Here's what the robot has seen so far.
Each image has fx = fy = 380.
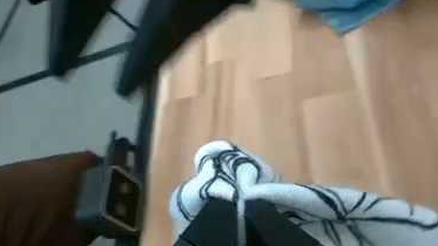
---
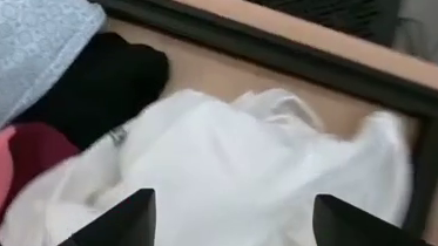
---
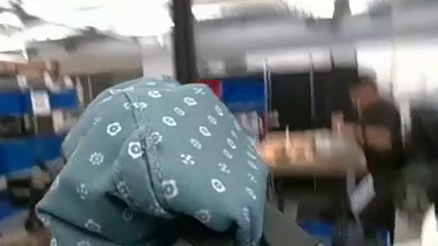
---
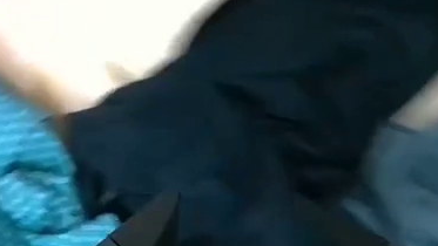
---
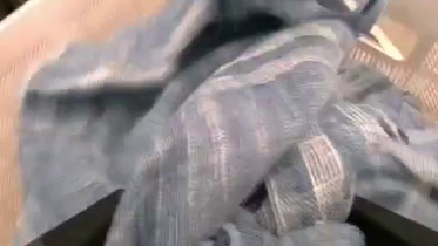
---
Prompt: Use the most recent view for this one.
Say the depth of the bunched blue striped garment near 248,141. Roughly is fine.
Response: 9 centimetres or so.

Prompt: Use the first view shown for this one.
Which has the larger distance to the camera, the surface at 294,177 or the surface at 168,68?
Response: The surface at 168,68 is the farther one.

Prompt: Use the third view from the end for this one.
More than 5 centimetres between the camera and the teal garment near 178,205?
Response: Yes.

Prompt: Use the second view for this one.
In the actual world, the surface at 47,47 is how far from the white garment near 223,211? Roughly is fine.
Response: Around 13 centimetres, point to point.

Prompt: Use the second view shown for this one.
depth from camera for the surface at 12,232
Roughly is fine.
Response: Depth: 21 centimetres.

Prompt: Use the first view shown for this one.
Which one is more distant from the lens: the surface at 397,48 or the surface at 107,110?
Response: My answer is the surface at 107,110.

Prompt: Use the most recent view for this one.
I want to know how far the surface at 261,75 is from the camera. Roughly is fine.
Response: About 10 centimetres.

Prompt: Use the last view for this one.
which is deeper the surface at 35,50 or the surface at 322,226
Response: The surface at 35,50.

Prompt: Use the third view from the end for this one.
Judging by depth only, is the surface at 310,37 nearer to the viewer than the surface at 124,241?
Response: No.

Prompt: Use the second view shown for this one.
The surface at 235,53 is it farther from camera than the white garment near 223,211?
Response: Yes.

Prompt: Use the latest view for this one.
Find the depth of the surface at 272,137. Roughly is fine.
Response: About 9 centimetres.

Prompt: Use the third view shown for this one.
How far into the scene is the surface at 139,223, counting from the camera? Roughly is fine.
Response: About 9 centimetres.

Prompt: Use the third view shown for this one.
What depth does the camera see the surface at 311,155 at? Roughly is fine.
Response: 261 centimetres, roughly.

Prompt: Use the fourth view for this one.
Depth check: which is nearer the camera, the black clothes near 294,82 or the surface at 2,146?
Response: The black clothes near 294,82.

